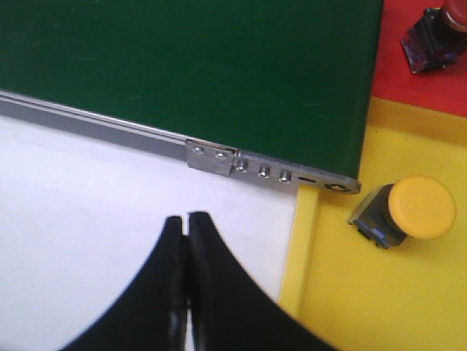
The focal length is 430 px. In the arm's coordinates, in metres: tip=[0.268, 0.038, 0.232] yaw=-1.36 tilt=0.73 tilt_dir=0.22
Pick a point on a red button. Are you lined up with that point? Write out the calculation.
Red button: pixel (445, 23)
Where the gripper would land if lowered straight down: (197, 282)
Gap right in the image ≈ 0.183 m
Gap up in the image ≈ 0.171 m
Image right, in the arm's axes = (cos(yaw), sin(yaw)) = (cos(-1.36), sin(-1.36)) = (0.209, -0.978)
Image up, in the arm's axes = (-sin(yaw), cos(yaw)) = (0.978, 0.209)
Move = gap right * image right + gap up * image up = 0.183 * (0.209, -0.978) + 0.171 * (0.978, 0.209) = (0.205, -0.143) m
Goal = tip + move = (0.268, 0.038) + (0.205, -0.143) = (0.473, -0.105) m
Distance to move = sqrt(0.205^2 + (-0.143)^2) = 0.250 m
Lined up (within 0.02 m)? 0.250 >= 0.02, so no
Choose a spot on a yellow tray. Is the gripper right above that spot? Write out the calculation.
Yellow tray: pixel (345, 282)
Where the gripper would land if lowered straight down: (197, 282)
Gap right in the image ≈ 0.105 m
Gap up in the image ≈ -0.001 m
Image right, in the arm's axes = (cos(yaw), sin(yaw)) = (cos(-1.36), sin(-1.36)) = (0.209, -0.978)
Image up, in the arm's axes = (-sin(yaw), cos(yaw)) = (0.978, 0.209)
Move = gap right * image right + gap up * image up = 0.105 * (0.209, -0.978) + (-0.001) * (0.978, 0.209) = (0.021, -0.103) m
Goal = tip + move = (0.268, 0.038) + (0.021, -0.103) = (0.289, -0.065) m
Distance to move = sqrt(0.021^2 + (-0.103)^2) = 0.105 m
Lined up (within 0.02 m)? 0.105 >= 0.02, so no
